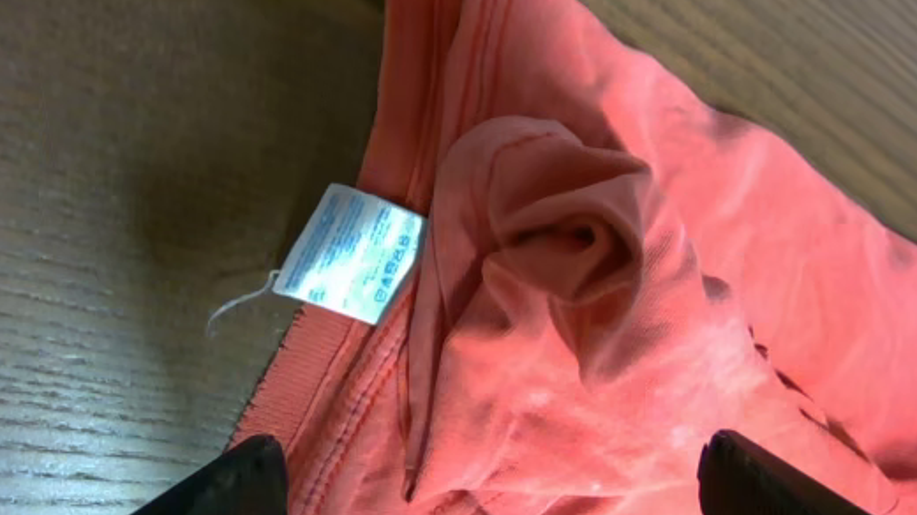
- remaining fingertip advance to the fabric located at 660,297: 2 inches
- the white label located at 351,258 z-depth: 6 inches
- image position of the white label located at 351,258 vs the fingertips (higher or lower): higher
